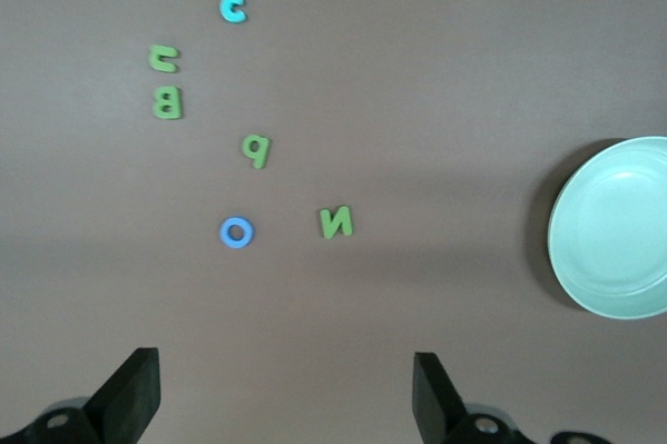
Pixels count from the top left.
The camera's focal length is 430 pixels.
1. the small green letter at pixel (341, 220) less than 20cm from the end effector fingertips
no
